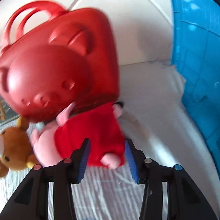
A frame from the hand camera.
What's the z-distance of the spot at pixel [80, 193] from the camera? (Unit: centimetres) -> 14.6 cm
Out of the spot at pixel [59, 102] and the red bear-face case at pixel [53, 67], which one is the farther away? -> the spot at pixel [59, 102]
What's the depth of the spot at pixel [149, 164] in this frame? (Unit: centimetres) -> 6.8 cm
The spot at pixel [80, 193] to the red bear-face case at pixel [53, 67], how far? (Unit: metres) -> 0.228 m
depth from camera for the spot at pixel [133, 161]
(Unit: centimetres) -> 7.8 cm
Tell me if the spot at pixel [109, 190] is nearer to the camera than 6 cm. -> nope
